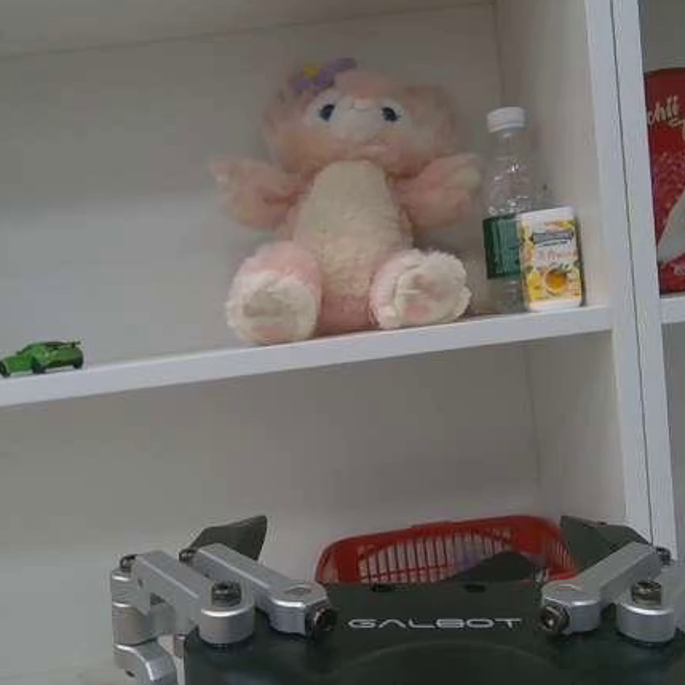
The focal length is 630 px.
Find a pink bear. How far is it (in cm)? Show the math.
Position in the image: (371, 171)
Edges: (229, 208), (478, 186)
Apparent size = √((478 − 229)² + (208 − 186)²) = 250 px
True size ≈ 22.6 cm
Depth = focal length × true size / apparent size = 630 × 22.6 / 250 = 57.0 cm
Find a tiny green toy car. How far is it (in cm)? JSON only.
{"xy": [48, 355], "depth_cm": 49.6}
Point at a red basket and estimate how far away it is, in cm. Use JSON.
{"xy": [435, 551], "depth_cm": 70.9}
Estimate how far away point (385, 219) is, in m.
0.554
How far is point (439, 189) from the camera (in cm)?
55.9
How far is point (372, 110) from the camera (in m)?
0.558
